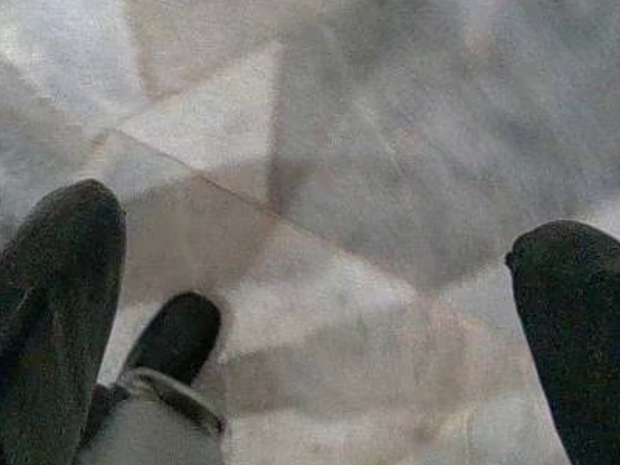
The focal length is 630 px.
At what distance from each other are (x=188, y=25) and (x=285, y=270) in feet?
0.893

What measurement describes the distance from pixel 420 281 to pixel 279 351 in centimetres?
16.4

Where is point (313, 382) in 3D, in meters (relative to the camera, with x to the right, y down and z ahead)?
(0.004, 0.158, 0.671)

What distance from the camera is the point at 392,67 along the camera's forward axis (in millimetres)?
661

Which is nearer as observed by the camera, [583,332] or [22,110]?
[583,332]

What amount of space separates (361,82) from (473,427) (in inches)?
14.97

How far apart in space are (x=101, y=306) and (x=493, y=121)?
2.082 feet

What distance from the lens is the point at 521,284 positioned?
10.2 centimetres

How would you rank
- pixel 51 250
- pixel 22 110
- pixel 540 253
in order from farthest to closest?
1. pixel 22 110
2. pixel 540 253
3. pixel 51 250

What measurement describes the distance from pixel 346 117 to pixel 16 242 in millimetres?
594

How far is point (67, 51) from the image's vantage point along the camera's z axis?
2.080ft

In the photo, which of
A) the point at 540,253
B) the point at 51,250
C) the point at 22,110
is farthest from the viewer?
the point at 22,110

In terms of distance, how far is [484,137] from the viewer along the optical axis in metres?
0.670

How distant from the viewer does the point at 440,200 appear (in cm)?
66.5

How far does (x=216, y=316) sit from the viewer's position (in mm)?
658

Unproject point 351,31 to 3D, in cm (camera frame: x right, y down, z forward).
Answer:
(4.2, -20.7, 65.7)

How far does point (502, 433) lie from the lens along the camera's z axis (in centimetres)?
68.4

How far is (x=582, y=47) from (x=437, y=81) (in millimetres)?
159

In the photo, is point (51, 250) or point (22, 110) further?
point (22, 110)

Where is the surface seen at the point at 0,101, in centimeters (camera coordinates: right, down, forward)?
(-31.8, -13.5, 62.9)

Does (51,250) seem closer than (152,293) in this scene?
Yes

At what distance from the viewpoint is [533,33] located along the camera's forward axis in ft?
2.222

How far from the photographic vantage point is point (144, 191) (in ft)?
2.106
